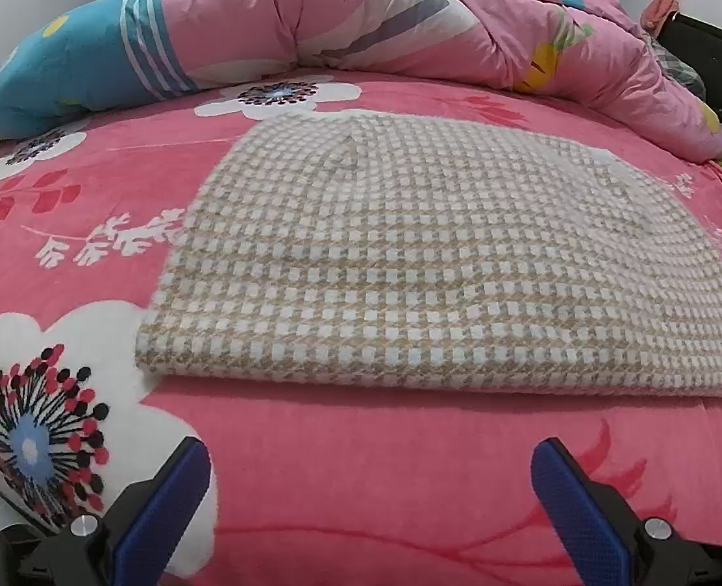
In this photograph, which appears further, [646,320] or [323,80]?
[323,80]

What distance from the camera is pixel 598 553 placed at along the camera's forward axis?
6.1 centimetres

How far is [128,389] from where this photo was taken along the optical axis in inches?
7.70

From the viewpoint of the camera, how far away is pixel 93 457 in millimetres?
169

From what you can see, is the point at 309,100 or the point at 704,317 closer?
the point at 704,317

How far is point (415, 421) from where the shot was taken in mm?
195

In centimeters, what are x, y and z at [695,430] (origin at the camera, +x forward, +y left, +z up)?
(18.7, -22.8, -8.6)

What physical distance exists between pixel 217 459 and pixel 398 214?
178 mm

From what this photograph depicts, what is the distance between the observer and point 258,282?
227 millimetres

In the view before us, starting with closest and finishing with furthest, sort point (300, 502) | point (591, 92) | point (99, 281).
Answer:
1. point (300, 502)
2. point (99, 281)
3. point (591, 92)

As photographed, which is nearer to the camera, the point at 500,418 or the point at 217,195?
the point at 500,418

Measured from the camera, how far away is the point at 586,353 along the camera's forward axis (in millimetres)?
198

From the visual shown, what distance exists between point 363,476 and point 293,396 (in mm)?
56

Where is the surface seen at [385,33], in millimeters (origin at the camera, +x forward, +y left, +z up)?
(590, -41, 456)

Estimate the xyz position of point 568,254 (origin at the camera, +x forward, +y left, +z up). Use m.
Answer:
(0.231, -0.132, 0.027)

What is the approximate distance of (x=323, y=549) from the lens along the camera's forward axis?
0.507ft

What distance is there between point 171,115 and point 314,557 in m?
0.618

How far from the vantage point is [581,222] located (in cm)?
25.9

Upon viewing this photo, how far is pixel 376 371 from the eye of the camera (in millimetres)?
194

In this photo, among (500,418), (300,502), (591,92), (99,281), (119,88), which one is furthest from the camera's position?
(591,92)

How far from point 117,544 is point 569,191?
13.27 inches

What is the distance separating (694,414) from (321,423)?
253 mm

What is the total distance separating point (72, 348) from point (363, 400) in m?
0.190
